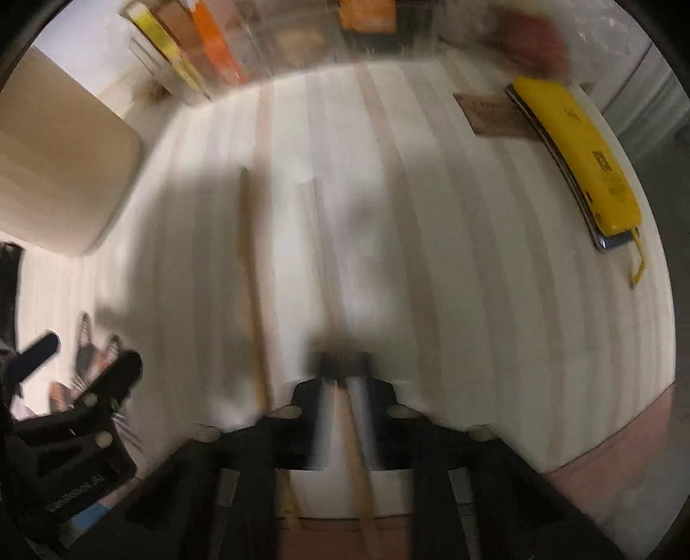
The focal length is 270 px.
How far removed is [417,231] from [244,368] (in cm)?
13.1

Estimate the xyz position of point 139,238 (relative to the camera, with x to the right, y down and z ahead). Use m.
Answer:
(-0.179, -0.047, 0.175)

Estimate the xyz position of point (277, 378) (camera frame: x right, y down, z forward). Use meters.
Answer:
(-0.039, 0.049, 0.143)

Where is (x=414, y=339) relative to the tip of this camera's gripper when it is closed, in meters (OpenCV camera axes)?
(0.037, -0.011, 0.011)

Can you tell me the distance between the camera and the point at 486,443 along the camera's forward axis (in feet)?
0.195

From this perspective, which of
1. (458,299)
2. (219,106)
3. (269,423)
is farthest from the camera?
(219,106)

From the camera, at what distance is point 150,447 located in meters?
0.145

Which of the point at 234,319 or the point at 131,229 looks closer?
the point at 234,319

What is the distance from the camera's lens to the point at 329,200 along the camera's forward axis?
0.518ft

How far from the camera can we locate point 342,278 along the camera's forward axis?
149mm

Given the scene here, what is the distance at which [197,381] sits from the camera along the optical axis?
148 mm

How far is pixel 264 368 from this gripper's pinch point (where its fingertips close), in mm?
52

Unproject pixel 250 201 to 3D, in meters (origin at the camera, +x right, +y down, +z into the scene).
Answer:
(-0.065, -0.063, 0.165)

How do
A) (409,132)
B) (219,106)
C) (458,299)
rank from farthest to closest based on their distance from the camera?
(219,106) → (409,132) → (458,299)

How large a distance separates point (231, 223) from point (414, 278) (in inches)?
4.90

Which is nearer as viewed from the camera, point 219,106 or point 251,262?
point 251,262

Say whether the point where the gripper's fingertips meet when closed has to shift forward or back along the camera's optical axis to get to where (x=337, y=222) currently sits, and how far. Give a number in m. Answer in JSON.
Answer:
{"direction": "forward", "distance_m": 0.026}

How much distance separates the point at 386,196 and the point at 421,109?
0.089m

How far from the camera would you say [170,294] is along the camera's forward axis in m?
0.161

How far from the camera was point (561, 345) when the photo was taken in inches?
4.97

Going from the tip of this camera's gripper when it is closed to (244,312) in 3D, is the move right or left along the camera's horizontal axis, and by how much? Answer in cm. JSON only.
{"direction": "left", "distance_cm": 6.2}

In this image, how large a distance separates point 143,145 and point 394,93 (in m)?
0.273

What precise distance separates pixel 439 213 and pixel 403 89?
0.123 m

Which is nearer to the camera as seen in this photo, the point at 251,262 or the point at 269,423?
the point at 269,423

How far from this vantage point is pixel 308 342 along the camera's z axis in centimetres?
14.5

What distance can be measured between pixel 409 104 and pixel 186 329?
234mm

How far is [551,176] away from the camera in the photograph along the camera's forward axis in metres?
0.142
